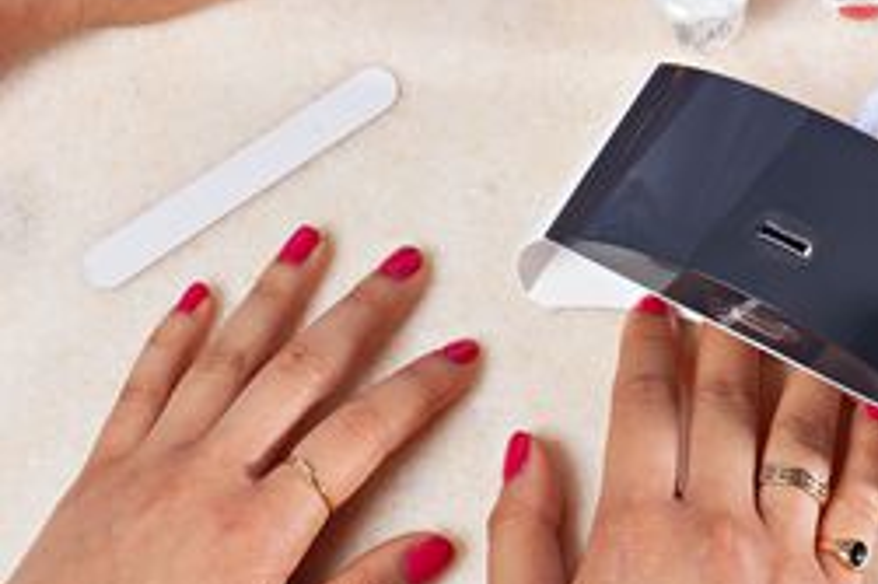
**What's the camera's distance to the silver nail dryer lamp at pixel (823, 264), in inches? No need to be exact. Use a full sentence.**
In this image, the depth of the silver nail dryer lamp at pixel (823, 264) is roughly 33 inches.

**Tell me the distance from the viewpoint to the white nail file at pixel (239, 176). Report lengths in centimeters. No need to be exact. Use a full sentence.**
The range from the camera to the white nail file at pixel (239, 176) is 91 centimeters.

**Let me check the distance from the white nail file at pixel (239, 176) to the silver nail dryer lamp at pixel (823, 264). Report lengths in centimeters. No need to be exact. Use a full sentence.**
The estimated distance from the silver nail dryer lamp at pixel (823, 264) to the white nail file at pixel (239, 176) is 18 centimeters.

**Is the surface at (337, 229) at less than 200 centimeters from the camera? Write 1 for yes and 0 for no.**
1

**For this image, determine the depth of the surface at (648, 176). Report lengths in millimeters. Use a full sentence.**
The camera sees the surface at (648, 176) at a depth of 861 millimeters.

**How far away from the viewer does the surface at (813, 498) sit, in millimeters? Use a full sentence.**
The surface at (813, 498) sits 863 millimeters from the camera.

